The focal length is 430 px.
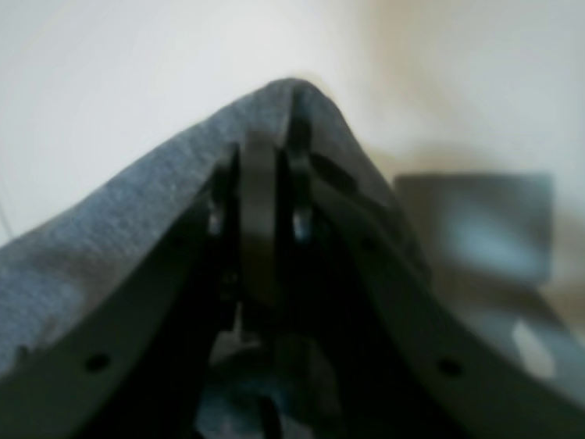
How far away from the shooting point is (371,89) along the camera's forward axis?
13.2 centimetres

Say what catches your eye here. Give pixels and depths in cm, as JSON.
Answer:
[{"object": "table", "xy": [83, 25], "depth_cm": 14.4}, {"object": "t-shirt", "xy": [4, 283], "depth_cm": 14.8}]

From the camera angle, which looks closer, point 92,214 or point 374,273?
point 374,273

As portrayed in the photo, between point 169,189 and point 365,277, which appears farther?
point 169,189

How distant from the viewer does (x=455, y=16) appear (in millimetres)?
124

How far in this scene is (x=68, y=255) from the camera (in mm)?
142

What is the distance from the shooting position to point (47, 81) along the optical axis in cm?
15.0

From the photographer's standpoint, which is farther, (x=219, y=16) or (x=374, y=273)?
(x=219, y=16)

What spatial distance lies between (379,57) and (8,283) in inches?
5.79

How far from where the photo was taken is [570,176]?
4.98 inches

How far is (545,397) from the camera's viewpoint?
5.3cm

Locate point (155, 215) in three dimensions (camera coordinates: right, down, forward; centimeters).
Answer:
(-4.3, -0.1, 13.4)

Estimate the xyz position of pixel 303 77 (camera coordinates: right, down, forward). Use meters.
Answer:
(0.003, -0.045, 0.134)

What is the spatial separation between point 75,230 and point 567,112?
0.16 metres

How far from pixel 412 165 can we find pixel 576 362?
78 millimetres

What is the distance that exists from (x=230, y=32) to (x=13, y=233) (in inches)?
4.45

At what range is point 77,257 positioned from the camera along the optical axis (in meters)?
0.14

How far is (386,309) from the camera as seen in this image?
0.222ft
